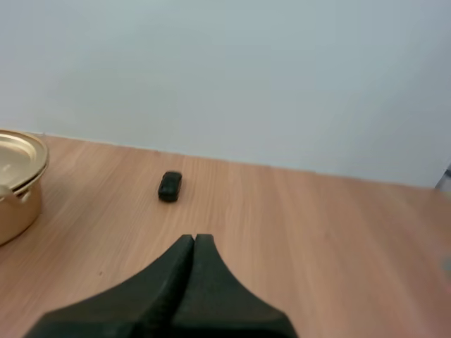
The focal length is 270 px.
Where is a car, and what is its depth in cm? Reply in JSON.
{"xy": [170, 186], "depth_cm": 38.2}
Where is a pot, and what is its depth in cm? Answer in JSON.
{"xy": [17, 179], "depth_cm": 26.3}
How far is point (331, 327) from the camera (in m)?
0.258
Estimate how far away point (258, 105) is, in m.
0.452
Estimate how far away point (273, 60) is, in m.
0.412
